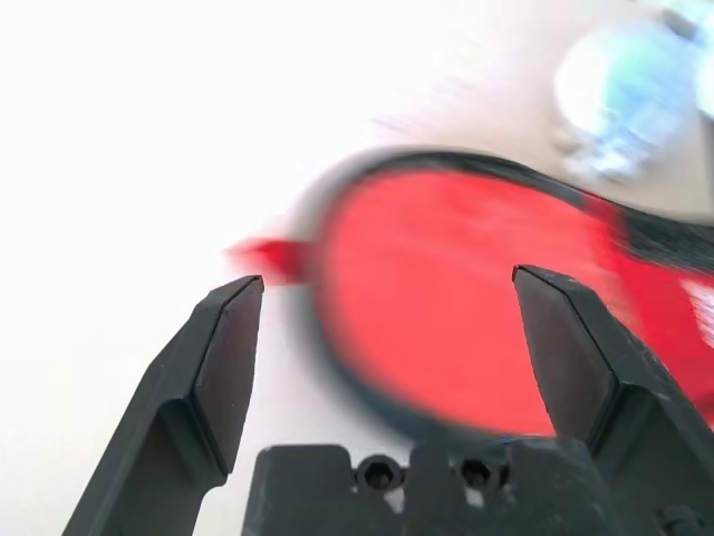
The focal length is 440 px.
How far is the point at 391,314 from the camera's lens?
20.1 centimetres

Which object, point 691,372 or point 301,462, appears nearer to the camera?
point 301,462

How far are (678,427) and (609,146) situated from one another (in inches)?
13.13

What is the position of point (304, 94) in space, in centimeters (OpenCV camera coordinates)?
(-4.1, -13.2, 32.5)

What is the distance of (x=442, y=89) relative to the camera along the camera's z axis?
0.36 m

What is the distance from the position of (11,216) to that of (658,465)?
0.27 metres

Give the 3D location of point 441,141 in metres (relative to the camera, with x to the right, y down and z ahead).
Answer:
(0.059, -0.093, 0.313)

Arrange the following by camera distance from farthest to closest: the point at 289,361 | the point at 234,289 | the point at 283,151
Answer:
the point at 283,151
the point at 289,361
the point at 234,289

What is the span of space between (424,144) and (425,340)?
0.17m

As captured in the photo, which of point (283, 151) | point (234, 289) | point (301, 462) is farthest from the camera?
point (283, 151)

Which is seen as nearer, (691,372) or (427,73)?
(691,372)

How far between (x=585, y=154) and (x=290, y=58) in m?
0.24

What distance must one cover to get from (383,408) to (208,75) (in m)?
0.28

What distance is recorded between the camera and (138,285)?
0.654ft

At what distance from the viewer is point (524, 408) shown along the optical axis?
0.597 ft

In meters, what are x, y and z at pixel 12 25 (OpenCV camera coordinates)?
(-0.252, -0.180, 0.318)

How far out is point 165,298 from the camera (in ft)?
0.65

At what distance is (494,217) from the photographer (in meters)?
0.25

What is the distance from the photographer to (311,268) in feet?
0.69

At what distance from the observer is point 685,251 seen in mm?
238

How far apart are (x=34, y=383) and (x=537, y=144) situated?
1.100ft

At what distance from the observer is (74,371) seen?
16.8 cm

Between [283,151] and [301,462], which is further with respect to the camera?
[283,151]
